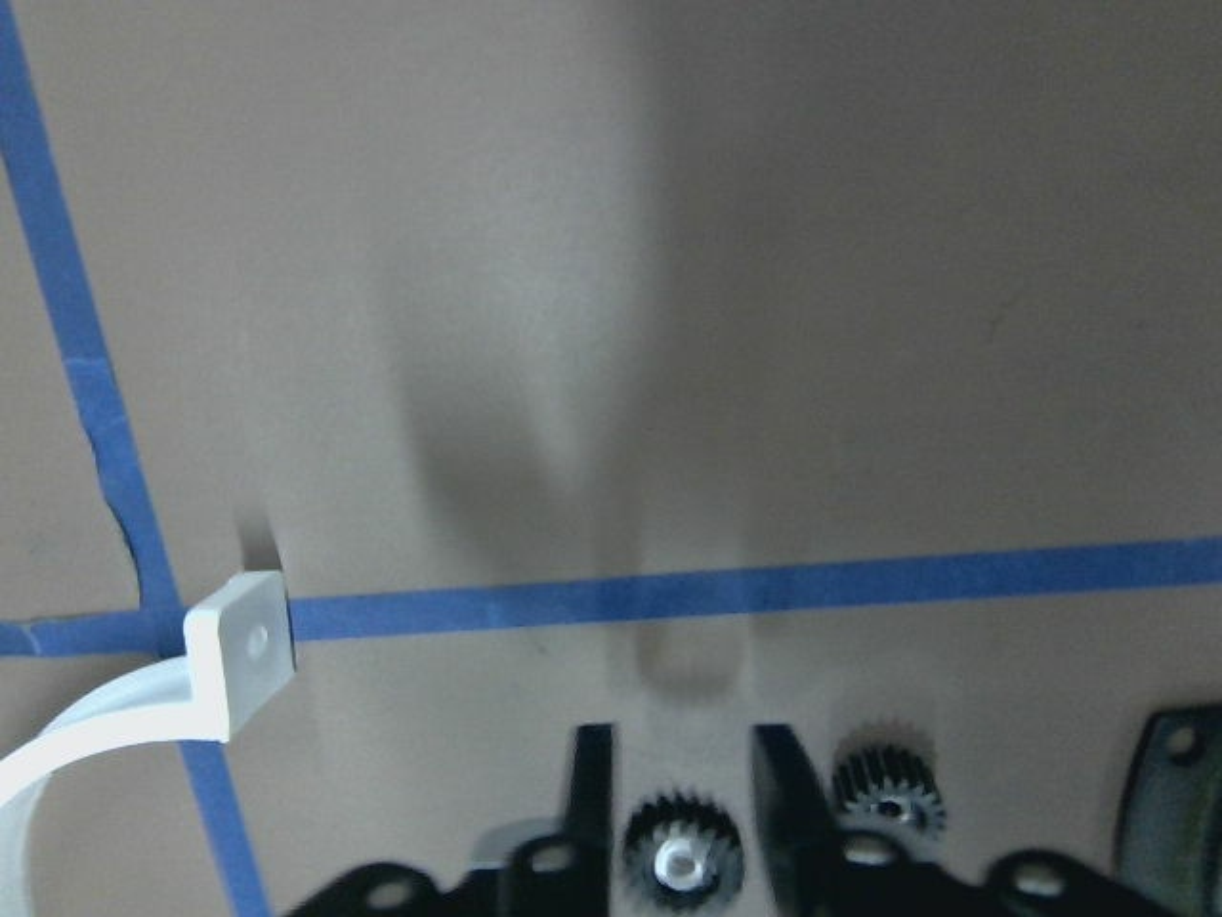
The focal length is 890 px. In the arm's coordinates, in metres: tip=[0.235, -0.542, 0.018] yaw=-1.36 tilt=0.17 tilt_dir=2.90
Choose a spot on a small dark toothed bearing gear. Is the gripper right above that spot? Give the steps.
Small dark toothed bearing gear: at (884, 784)
Spot straight below the gripper: (684, 779)
Offset right in the picture ≈ 0.040 m
Offset up in the picture ≈ -0.014 m
Picture right, in the arm's axes = (cos(yaw), sin(yaw)) = (cos(-1.36), sin(-1.36)) = (0.209, -0.978)
Picture up, in the arm's axes = (-sin(yaw), cos(yaw)) = (0.978, 0.209)
Move = offset right × picture right + offset up × picture up = 0.040 × (0.209, -0.978) + (-0.014) × (0.978, 0.209) = (-0.005, -0.042) m
Target = tip + move = (0.235, -0.542) + (-0.005, -0.042) = (0.230, -0.584) m
Length of the move = √((-0.005)² + (-0.042)²) = 0.042 m
Lined up (within 0.02 m)? 0.042 ≥ 0.02, so no
